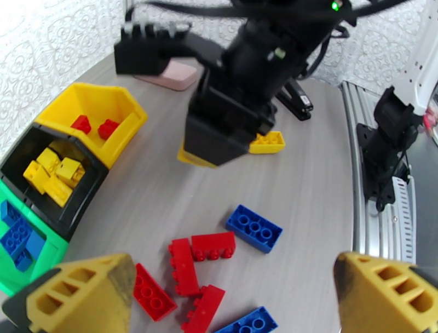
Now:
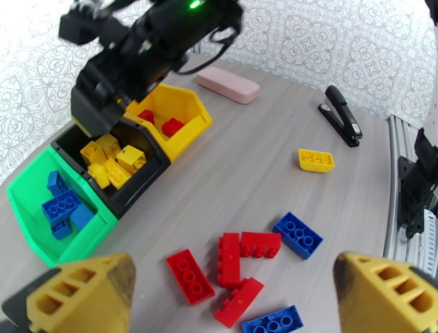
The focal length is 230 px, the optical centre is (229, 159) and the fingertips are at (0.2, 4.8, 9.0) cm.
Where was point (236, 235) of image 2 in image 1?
[185, 240]
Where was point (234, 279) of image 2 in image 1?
[192, 289]
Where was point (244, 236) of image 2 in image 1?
[194, 240]
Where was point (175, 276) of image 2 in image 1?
[133, 295]
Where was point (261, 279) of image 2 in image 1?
[223, 283]
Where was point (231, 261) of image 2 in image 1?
[186, 270]
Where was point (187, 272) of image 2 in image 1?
[144, 288]
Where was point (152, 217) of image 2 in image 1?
[100, 231]
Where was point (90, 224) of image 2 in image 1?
[43, 252]
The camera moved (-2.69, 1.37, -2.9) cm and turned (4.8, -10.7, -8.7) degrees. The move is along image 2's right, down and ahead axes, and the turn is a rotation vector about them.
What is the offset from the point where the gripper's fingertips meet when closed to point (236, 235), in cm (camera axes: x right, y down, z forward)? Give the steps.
Same point in image 1: (185, 240)
Lens distortion: too large to triangulate
Depth by eye ≈ 26.4 cm
Right of the camera ≈ 0.8 cm
Down from the camera ≈ 9.0 cm
Offset = (right, down, depth) - fingertips = (0.8, 9.0, 26.4) - (0.2, 4.8, 9.0) = (0.6, 4.2, 17.4) cm
Between the fingers? no
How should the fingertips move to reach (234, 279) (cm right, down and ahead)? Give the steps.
Same point in image 1: (192, 289)
Lens distortion: too large to triangulate
Depth by eye ≈ 22.5 cm
Right of the camera ≈ 0.5 cm
Down from the camera ≈ 13.0 cm
Offset = (right, down, depth) - fingertips = (0.5, 13.0, 22.5) - (0.2, 4.8, 9.0) = (0.3, 8.2, 13.5) cm
Between the fingers? no
